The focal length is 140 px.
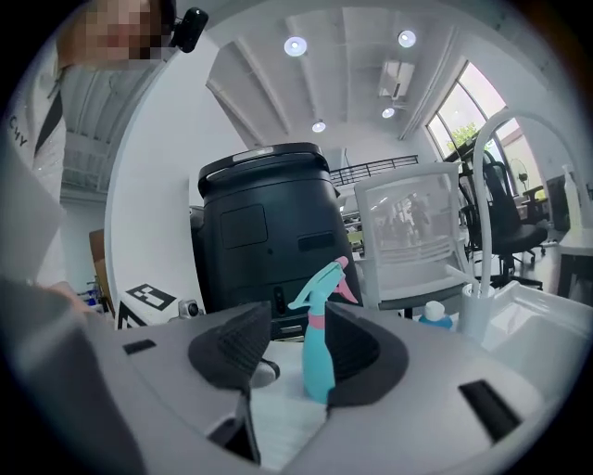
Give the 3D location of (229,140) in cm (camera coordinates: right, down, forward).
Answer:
(-113.2, -161.0, 196.6)

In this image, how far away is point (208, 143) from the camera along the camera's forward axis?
4.791 feet

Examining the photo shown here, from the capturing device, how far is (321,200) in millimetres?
448

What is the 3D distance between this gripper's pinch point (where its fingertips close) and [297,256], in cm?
30.9

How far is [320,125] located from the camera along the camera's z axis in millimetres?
4374

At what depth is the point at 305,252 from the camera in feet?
1.37

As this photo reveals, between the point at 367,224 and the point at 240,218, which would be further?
the point at 367,224

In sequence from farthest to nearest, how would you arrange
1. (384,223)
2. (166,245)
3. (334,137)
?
1. (334,137)
2. (384,223)
3. (166,245)

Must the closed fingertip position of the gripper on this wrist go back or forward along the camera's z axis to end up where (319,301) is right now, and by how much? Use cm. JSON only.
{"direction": "forward", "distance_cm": 4.0}

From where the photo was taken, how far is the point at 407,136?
3.98 meters

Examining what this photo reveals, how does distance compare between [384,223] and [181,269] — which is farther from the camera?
[384,223]

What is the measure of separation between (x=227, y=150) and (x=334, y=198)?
7.281 ft

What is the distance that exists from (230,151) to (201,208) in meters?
1.78

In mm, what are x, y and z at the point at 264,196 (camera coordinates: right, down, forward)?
(-101, -126, 429)

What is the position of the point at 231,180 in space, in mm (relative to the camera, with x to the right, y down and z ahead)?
(-225, -191, 439)

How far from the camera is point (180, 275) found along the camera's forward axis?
12.78 inches

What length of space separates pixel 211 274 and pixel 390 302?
671mm

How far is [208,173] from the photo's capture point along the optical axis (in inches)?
15.25

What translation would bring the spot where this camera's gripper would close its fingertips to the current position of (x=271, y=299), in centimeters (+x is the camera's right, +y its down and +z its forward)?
(-7.0, 14.1, 29.6)

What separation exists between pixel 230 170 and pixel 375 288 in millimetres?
701

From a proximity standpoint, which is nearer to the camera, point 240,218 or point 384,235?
point 240,218

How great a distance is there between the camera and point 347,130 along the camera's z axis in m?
4.58

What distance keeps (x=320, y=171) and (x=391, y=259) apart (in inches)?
17.52

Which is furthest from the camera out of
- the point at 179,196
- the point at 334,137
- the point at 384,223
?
the point at 334,137

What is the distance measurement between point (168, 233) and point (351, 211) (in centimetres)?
559.4

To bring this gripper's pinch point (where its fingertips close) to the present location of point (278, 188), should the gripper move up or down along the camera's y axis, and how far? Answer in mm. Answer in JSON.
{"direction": "up", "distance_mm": 204}

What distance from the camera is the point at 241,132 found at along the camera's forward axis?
4.34m
